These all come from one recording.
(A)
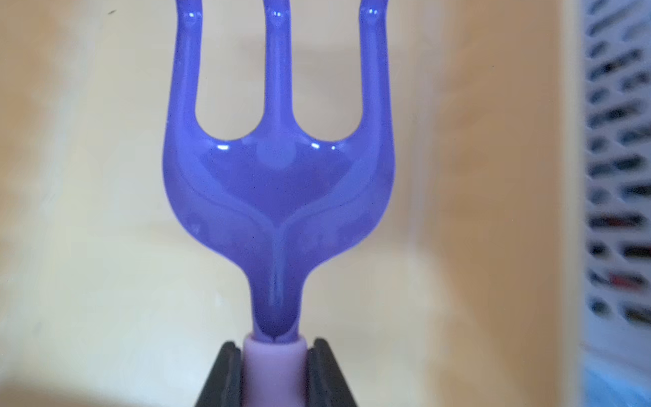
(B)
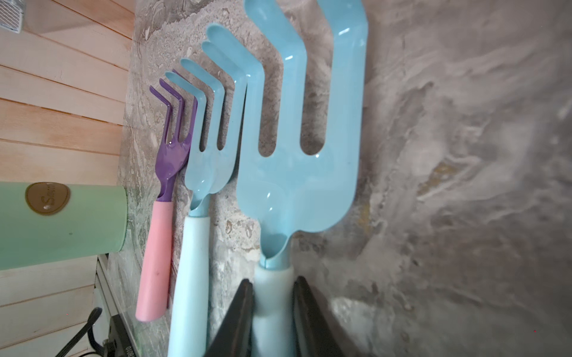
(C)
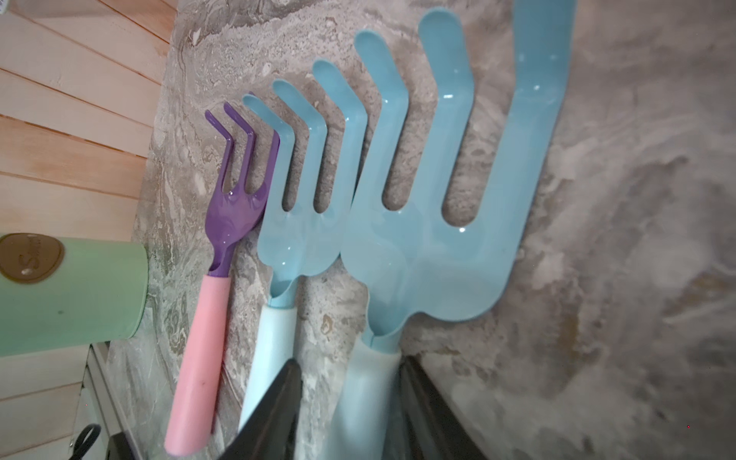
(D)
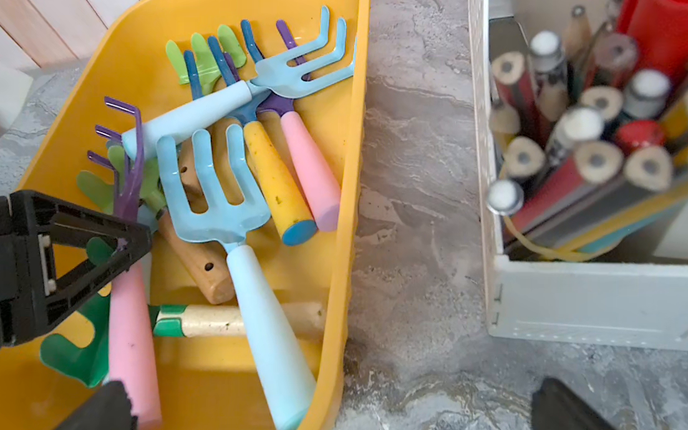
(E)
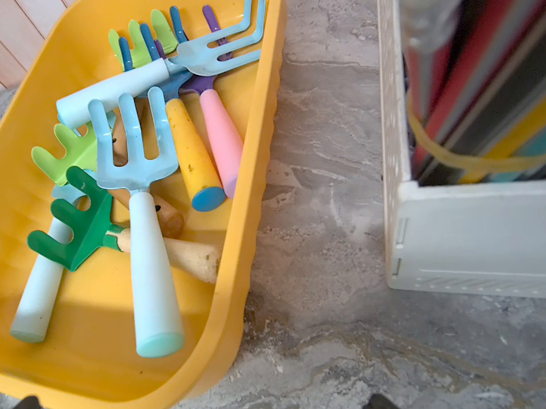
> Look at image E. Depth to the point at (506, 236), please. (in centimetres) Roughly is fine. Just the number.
14
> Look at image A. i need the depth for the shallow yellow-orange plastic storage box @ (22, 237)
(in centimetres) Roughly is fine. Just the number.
15
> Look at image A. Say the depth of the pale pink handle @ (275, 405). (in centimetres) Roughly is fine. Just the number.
8
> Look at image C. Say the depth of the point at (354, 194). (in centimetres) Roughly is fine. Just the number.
12
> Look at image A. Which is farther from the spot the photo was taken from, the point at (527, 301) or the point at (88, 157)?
point at (88, 157)
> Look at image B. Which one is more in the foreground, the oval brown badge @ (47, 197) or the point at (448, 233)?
point at (448, 233)
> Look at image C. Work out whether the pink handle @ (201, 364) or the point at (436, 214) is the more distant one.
pink handle @ (201, 364)
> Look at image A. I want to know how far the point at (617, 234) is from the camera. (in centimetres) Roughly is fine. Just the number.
18
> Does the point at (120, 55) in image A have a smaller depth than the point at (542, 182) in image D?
No.
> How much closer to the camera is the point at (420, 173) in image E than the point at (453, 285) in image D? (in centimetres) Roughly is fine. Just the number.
13
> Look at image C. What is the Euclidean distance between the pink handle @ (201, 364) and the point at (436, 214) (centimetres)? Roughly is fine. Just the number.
17
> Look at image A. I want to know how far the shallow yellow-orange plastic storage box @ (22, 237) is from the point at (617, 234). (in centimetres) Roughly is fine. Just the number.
28
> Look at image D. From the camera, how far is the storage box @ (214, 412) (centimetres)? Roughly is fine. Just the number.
26
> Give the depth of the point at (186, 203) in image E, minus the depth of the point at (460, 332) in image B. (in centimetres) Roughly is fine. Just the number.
19
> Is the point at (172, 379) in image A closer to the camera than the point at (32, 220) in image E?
Yes.
